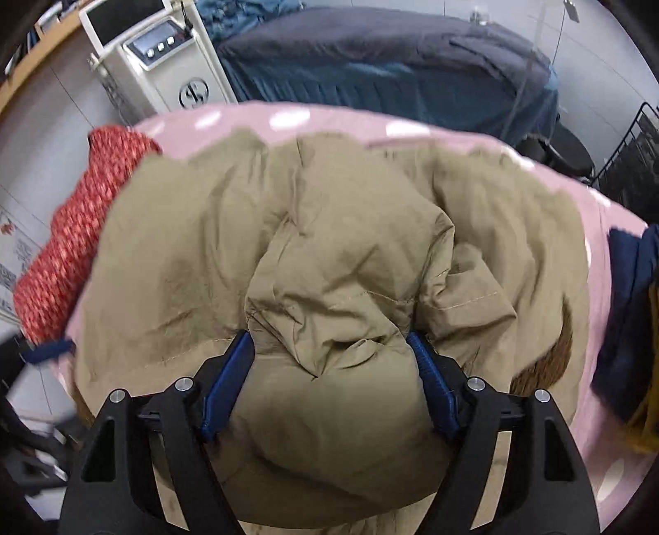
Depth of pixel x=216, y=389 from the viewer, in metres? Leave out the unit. 0.071
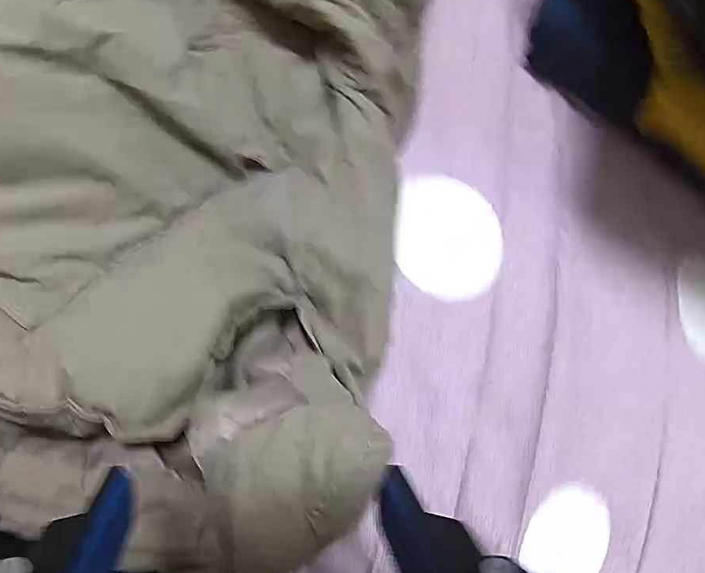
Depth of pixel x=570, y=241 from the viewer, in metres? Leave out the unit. 0.273
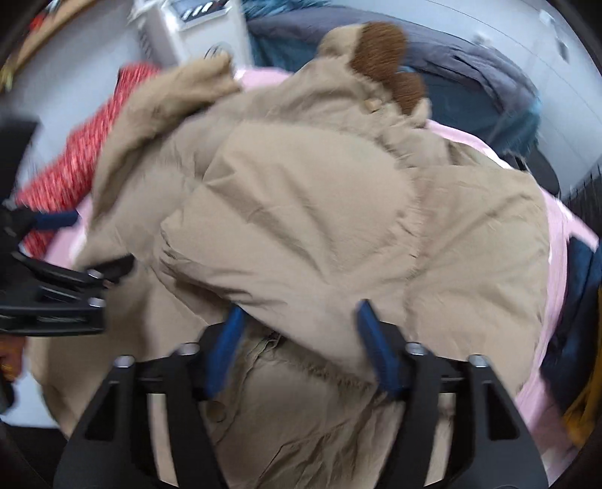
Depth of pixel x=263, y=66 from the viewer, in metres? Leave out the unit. 1.143
